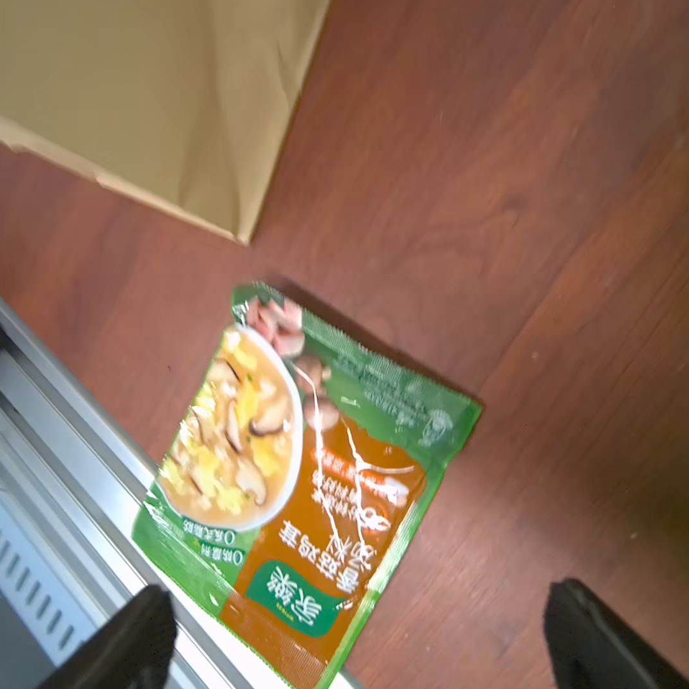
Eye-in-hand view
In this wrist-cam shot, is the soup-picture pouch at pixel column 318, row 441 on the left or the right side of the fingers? The answer is left.
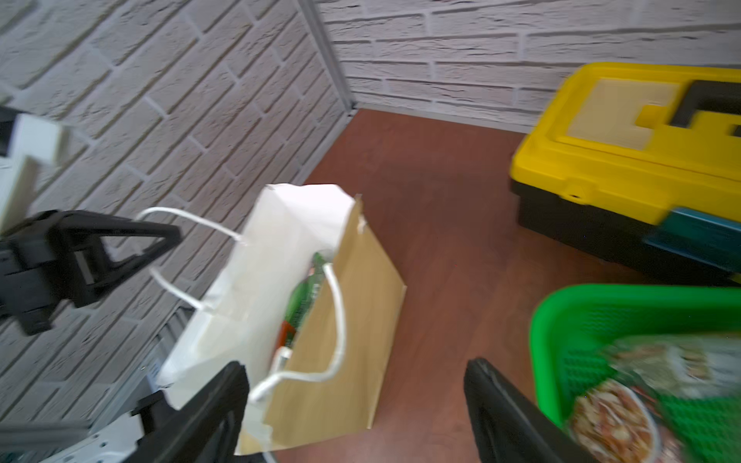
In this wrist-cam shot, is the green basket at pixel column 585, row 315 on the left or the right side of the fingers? The answer is right.
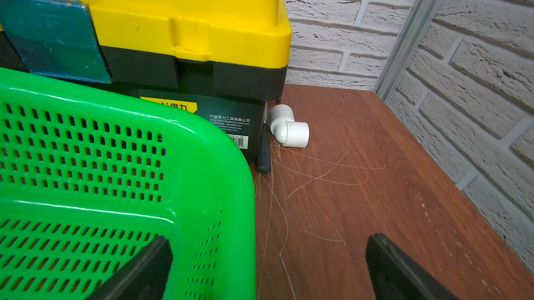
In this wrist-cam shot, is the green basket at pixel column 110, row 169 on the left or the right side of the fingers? The answer is left.
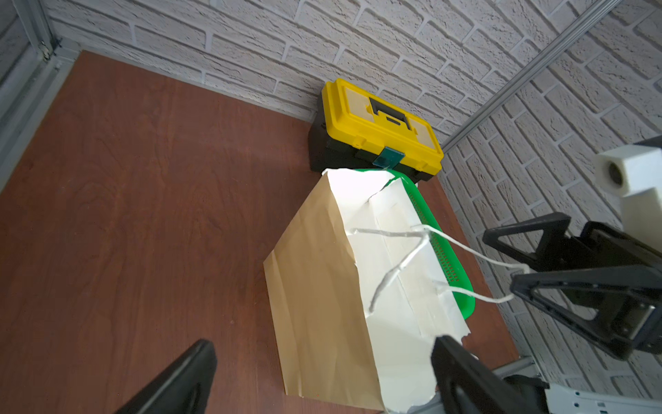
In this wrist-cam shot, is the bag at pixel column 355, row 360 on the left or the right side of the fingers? The answer is right.
